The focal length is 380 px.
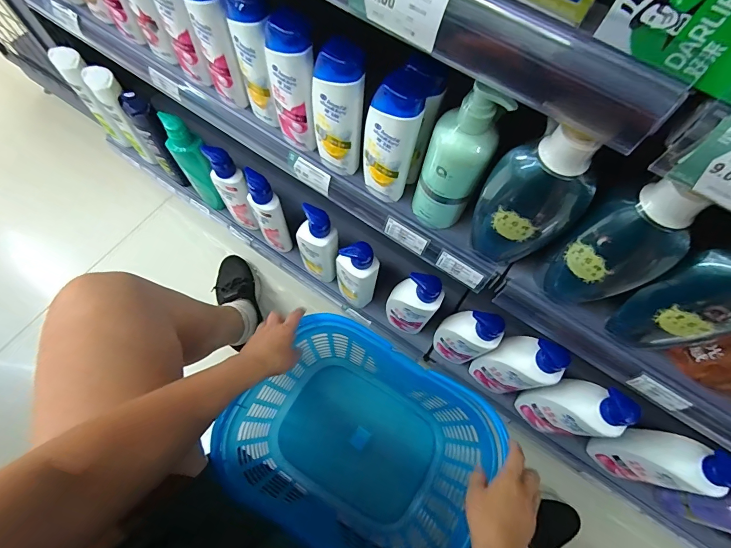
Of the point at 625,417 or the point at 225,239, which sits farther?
the point at 225,239

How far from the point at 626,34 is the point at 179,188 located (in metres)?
0.853

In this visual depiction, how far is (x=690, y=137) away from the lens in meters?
0.210

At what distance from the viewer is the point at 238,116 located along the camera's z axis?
54.5 centimetres

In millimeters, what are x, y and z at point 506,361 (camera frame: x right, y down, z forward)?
(218, 134, 581)

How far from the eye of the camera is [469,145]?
36.0 centimetres

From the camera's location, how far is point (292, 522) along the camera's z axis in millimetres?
550

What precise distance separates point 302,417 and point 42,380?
0.498 metres

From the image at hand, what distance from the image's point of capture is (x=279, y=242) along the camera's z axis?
0.746 metres

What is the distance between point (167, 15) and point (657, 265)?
604 mm

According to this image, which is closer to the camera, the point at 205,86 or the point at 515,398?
the point at 205,86

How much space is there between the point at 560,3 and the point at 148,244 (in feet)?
3.486

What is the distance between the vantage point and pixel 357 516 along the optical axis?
71.9 cm

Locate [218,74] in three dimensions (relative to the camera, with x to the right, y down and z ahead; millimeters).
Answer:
(-187, -255, 480)

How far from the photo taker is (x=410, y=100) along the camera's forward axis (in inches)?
13.78

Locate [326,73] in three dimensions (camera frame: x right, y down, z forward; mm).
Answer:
(-39, -201, 378)

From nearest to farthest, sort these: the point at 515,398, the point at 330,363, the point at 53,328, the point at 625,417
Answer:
1. the point at 53,328
2. the point at 625,417
3. the point at 515,398
4. the point at 330,363

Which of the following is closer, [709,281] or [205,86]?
[709,281]

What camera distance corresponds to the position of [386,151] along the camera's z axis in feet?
1.330

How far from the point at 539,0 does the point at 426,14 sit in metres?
0.066

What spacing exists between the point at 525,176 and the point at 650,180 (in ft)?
0.314

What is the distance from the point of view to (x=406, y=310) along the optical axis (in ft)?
2.106

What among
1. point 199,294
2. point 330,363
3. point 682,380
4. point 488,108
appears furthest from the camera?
point 199,294
